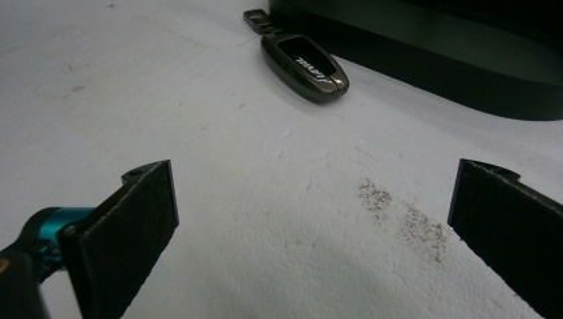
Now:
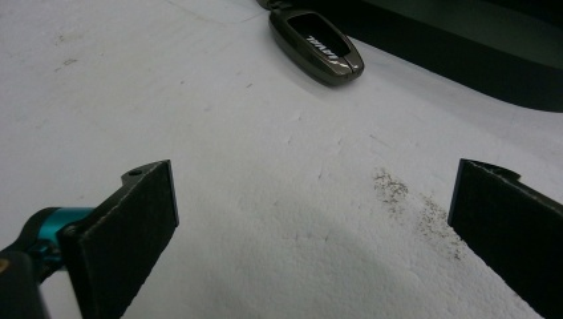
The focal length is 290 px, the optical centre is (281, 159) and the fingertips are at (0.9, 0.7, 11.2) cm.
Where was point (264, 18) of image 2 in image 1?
[256, 42]
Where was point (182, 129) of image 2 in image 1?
[180, 147]
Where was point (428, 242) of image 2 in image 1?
[410, 246]
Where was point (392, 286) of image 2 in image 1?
[375, 288]
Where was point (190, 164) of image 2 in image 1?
[187, 179]
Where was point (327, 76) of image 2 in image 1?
[315, 94]
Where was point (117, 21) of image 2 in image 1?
[121, 50]
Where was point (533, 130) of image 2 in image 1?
[511, 139]
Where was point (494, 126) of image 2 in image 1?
[474, 136]
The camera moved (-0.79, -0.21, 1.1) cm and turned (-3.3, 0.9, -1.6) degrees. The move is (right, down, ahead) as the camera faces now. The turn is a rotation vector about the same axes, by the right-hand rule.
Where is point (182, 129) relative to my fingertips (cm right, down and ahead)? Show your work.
Same point in image 1: (180, 147)
Lens distortion: small
Without the rotation = (180, 147) rotated by (3.3, -0.9, 1.6) degrees = (175, 127)
Shift in x = 175 - 182 = -7 px, too small to triangulate
Estimated depth ~ 16.4 cm
Right of the camera = (x - centre x) * depth / focal length = (182 - 281) * 16.4 / 290 = -5.6 cm
Down from the camera = (y - centre y) * depth / focal length = (129 - 159) * 16.4 / 290 = -1.7 cm
From the fingertips = (right, down, depth) - fingertips = (-5.6, -1.7, 16.4) - (0.9, 0.7, 11.2) = (-6.5, -2.4, 5.2) cm
Is that point where the fingertips would close? no
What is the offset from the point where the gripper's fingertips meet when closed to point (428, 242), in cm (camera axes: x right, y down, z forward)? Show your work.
Same point in image 1: (410, 246)
Lens distortion: small
Without the rotation = (410, 246) rotated by (3.3, -0.9, 1.6) degrees = (400, 231)
Shift in x = 400 - 428 = -28 px
Pixels from centre = 400 - 281 = 119 px
Depth = (focal length * move right - pixels from centre * move ahead) / shift = (290 * (-0.79) - 119 * 1.1) / (-28) = (-229.1 - 130.9) / (-28) = -360 / (-28) = 12.9 cm
Right of the camera = (x - centre x) * depth / focal length = (428 - 281) * 12.9 / 290 = 6.5 cm
Down from the camera = (y - centre y) * depth / focal length = (242 - 159) * 12.9 / 290 = 3.7 cm
From the fingertips = (right, down, depth) - fingertips = (6.5, 3.7, 12.9) - (0.9, 0.7, 11.2) = (5.6, 3.0, 1.7) cm
Is that point where the fingertips would close? no
